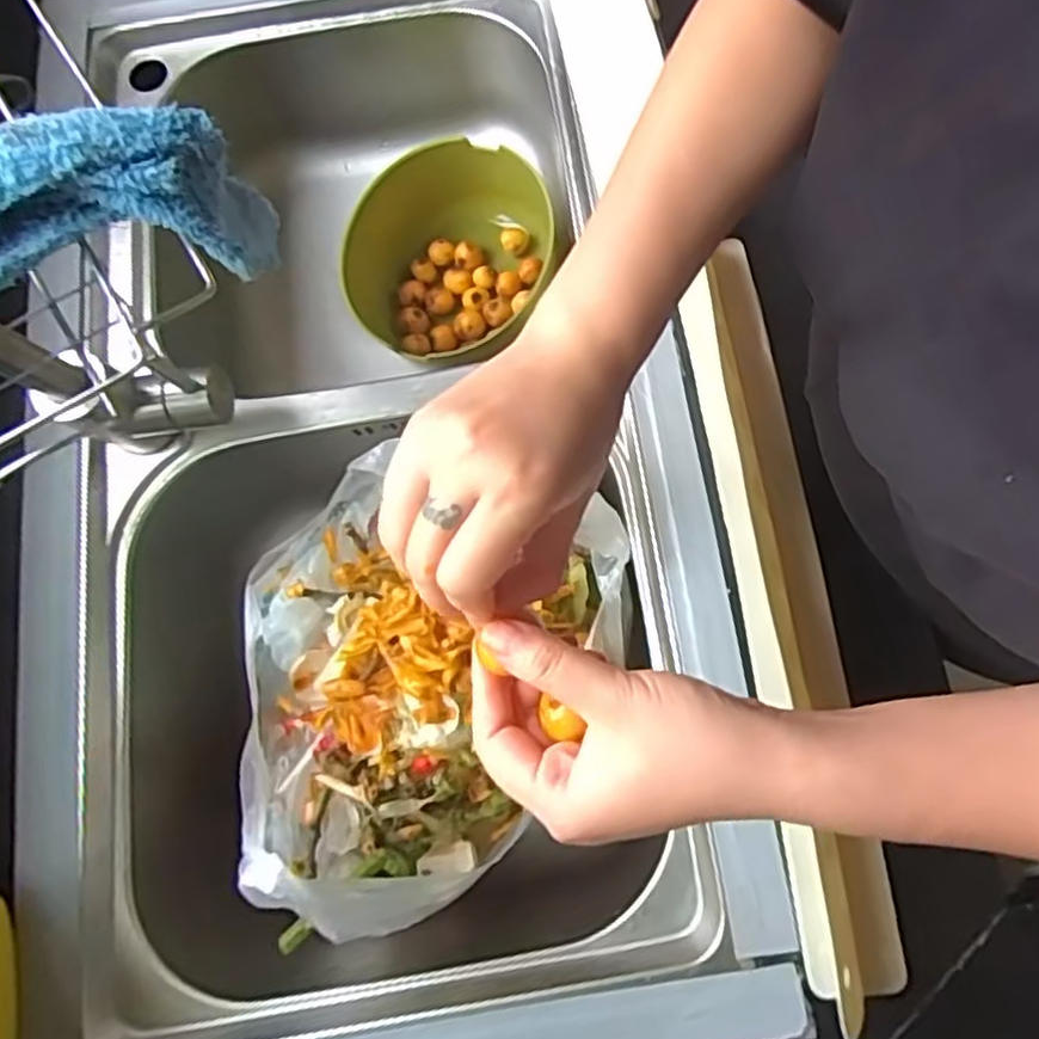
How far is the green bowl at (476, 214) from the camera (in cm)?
71.3
